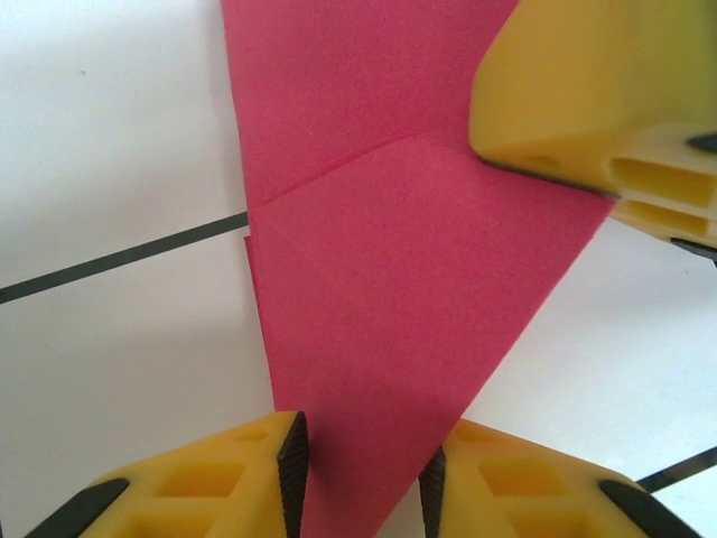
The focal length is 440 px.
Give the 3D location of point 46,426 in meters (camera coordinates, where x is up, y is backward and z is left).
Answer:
(-0.038, -0.107, 0.076)

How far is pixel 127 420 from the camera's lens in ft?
0.356

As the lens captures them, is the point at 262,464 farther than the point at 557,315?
No

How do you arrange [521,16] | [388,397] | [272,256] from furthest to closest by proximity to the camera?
[272,256], [388,397], [521,16]

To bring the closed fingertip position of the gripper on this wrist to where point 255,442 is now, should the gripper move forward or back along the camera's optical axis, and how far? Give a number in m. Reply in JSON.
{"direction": "back", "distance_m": 0.017}

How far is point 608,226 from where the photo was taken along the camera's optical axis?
12.6cm

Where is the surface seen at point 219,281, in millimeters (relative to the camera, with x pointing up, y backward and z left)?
(-3, -117, 36)

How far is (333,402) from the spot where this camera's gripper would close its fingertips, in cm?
0.9

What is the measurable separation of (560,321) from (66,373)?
12.9cm

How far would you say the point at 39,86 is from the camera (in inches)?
4.95

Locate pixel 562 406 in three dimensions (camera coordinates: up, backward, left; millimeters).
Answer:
(-35, -115, -54)

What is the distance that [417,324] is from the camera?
3.44 inches

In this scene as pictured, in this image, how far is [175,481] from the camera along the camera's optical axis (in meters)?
0.067

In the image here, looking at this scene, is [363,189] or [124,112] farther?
[124,112]

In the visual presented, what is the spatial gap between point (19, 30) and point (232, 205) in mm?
84

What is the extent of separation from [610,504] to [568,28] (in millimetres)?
60

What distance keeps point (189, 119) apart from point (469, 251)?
90mm

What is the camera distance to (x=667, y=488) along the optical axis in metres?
0.112

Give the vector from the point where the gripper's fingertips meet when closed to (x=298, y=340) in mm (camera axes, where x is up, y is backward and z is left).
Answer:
(19, -8, 15)

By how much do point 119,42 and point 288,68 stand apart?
5.5 centimetres

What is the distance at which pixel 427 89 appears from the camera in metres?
0.106

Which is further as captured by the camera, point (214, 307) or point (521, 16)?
point (214, 307)

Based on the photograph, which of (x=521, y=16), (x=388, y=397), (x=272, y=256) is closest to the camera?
(x=521, y=16)

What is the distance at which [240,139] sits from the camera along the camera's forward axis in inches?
4.92

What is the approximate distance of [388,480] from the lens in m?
0.086

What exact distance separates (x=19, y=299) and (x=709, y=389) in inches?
7.23

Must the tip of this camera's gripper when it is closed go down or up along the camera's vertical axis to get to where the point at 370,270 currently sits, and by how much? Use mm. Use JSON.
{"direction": "up", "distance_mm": 34}
